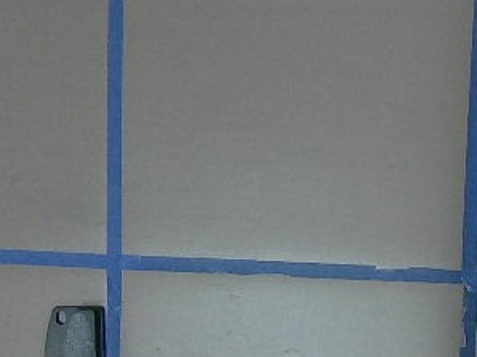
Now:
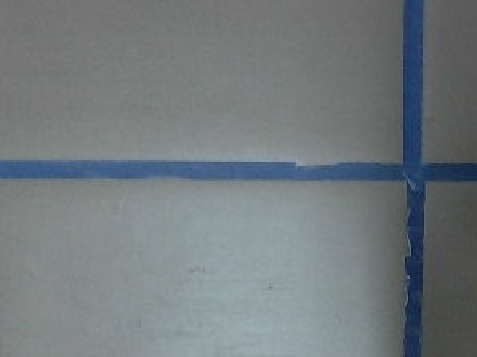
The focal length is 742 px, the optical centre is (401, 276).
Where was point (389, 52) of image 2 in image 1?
[454, 184]
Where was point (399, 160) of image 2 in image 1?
[458, 267]
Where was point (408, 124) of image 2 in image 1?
[467, 240]
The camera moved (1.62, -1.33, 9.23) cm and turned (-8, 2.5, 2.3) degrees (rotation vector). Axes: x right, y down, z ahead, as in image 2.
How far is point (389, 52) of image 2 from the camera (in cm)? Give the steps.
Same point in image 1: (454, 184)
Lens distortion: small
Without the rotation = (454, 184) rotated by (8, -2.5, -2.3) degrees = (417, 75)
Disparity in x = 417 - 389 = 28 px
Pixels from centre = 417 - 401 = 16 px
Depth = (focal length × move right - pixels from centre × move ahead) / disparity = (742 × 1.62 - 16 × 9.23) / 28 = (1202.04 - 147.68) / 28 = 1054.36 / 28 = 37.7 cm
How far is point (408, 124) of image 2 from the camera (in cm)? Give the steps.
Same point in image 1: (467, 240)
Lens distortion: small
Without the rotation = (467, 240) rotated by (8, -2.5, -2.3) degrees = (432, 133)
Disparity in x = 432 - 408 = 24 px
Pixels from centre = 432 - 401 = 31 px
Depth = (focal length × move right - pixels from centre × move ahead) / disparity = (742 × 1.62 - 31 × 9.23) / 24 = (1202.04 - 286.13) / 24 = 915.91 / 24 = 38.2 cm
